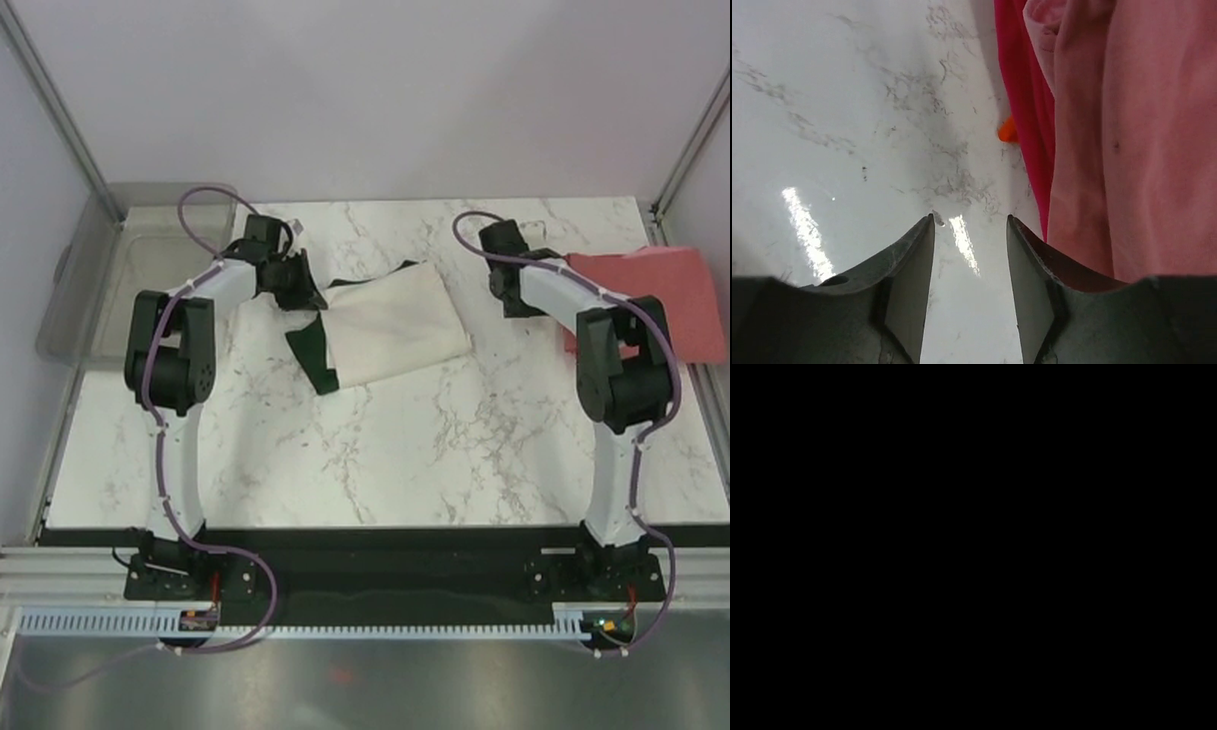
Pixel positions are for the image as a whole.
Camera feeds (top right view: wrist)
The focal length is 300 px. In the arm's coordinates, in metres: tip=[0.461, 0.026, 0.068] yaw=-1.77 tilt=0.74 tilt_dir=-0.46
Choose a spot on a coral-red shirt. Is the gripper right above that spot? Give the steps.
Coral-red shirt: at (1126, 136)
Where the gripper would land: (951, 201)
Error right in the picture: about 0.049 m
Error up in the picture: about 0.042 m
Picture right, in the arm's axes = (cos(yaw), sin(yaw)) = (cos(-1.77), sin(-1.77)) = (-0.198, -0.980)
Picture up, in the arm's axes = (-sin(yaw), cos(yaw)) = (0.980, -0.198)
Move = error right * picture right + error up * picture up = 0.049 * (-0.198, -0.980) + 0.042 * (0.980, -0.198) = (0.031, -0.056) m
Target = tip + move = (0.461, 0.026) + (0.031, -0.056) = (0.492, -0.030) m
Distance to move = sqrt(0.031^2 + (-0.056)^2) = 0.064 m
Lined up (within 0.02 m)? 0.064 >= 0.02, so no
